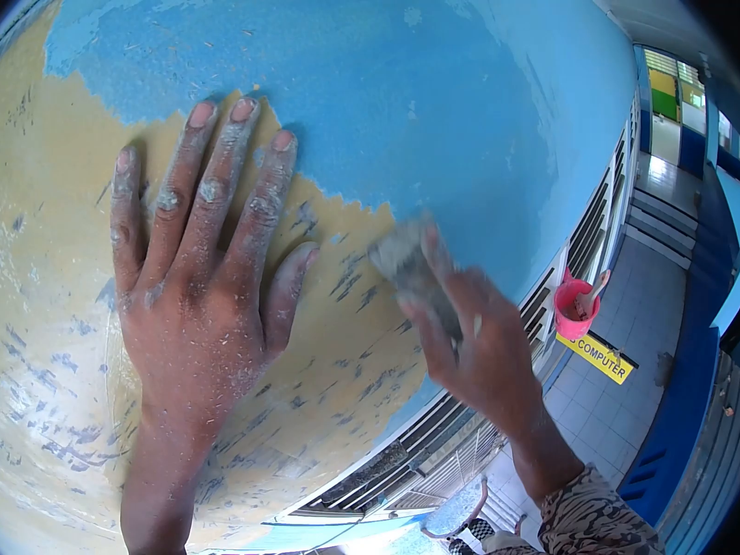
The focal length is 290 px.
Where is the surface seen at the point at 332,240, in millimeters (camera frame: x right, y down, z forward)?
(-26, -26, 194)

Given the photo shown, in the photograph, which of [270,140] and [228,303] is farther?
[270,140]

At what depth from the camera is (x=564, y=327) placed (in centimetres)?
64.0

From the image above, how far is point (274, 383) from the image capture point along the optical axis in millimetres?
214

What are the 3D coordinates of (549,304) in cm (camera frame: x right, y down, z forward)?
(53.5, 7.2, 72.0)

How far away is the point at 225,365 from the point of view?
0.126 m

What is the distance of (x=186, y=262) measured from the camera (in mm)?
109

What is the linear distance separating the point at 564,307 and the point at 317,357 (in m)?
0.787

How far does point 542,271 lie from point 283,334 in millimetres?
529

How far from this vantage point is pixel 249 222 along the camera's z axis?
0.419ft

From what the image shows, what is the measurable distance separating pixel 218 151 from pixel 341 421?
0.292 m

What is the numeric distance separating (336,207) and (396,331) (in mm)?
147

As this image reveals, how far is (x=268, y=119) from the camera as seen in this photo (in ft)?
0.441

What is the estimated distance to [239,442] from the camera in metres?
0.217

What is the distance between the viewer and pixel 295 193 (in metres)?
0.165

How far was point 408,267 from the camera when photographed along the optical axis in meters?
0.223

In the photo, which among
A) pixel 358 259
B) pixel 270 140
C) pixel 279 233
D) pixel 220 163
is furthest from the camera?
pixel 358 259

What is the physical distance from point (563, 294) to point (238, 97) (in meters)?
0.843

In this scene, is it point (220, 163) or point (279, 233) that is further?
point (279, 233)

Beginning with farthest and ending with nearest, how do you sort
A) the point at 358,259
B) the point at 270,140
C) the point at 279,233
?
1. the point at 358,259
2. the point at 279,233
3. the point at 270,140

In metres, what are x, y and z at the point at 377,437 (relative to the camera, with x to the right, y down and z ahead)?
(0.014, 0.232, 0.368)

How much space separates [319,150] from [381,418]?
0.327m

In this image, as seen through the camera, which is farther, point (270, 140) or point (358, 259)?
point (358, 259)
